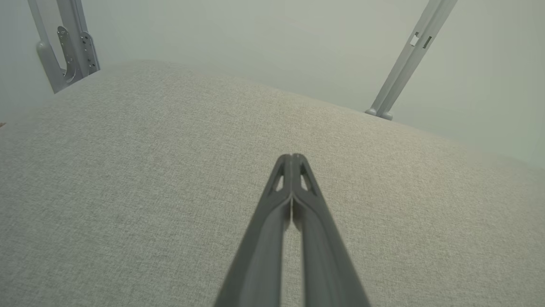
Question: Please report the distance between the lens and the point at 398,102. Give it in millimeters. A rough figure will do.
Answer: Roughly 740 mm.

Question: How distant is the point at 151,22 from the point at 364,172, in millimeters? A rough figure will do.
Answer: Roughly 688 mm.

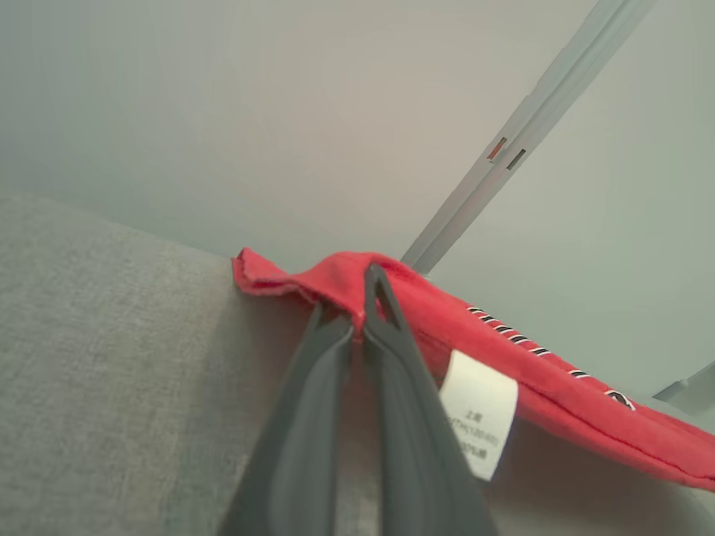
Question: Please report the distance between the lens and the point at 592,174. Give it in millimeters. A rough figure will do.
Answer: Roughly 557 mm.

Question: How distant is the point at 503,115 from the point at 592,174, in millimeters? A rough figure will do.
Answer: Roughly 189 mm.

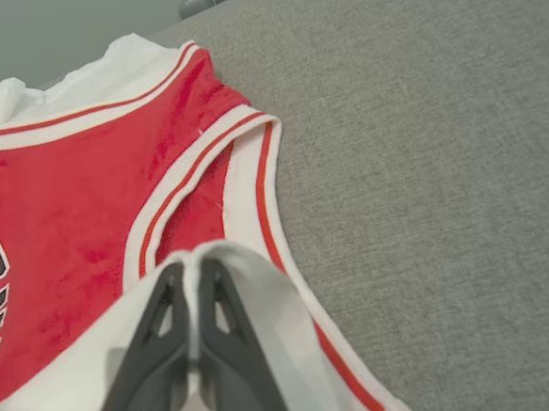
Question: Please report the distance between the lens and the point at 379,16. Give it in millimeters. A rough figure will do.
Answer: Roughly 243 mm.

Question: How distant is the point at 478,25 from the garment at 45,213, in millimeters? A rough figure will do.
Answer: Roughly 213 mm.

